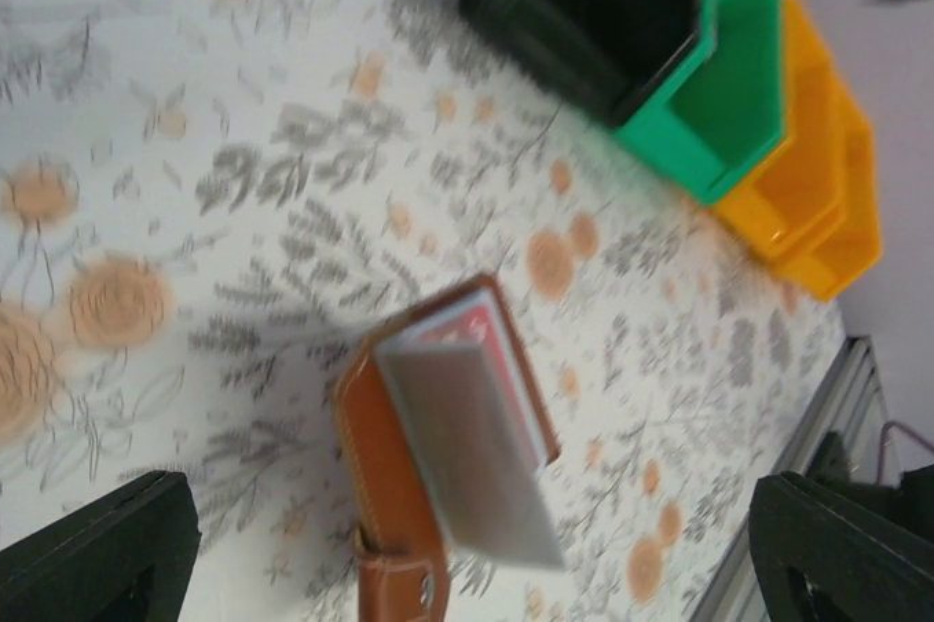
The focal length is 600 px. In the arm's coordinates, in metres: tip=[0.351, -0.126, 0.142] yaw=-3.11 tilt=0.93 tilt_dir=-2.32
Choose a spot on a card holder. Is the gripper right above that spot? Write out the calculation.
Card holder: at (402, 549)
Going straight down, the gripper lands at: (188, 449)
Error right in the image: about 0.050 m
Error up in the image: about -0.031 m
Image right, in the arm's axes = (cos(yaw), sin(yaw)) = (cos(-3.11), sin(-3.11)) = (-1.000, -0.032)
Image up, in the arm's axes = (-sin(yaw), cos(yaw)) = (0.032, -1.000)
Move = error right * image right + error up * image up = 0.050 * (-1.000, -0.032) + (-0.031) * (0.032, -1.000) = (-0.051, 0.029) m
Goal = tip + move = (0.351, -0.126) + (-0.051, 0.029) = (0.300, -0.097) m
Length of the move = sqrt((-0.051)^2 + 0.029^2) = 0.059 m
Lined up (within 0.02 m)? 0.059 >= 0.02, so no
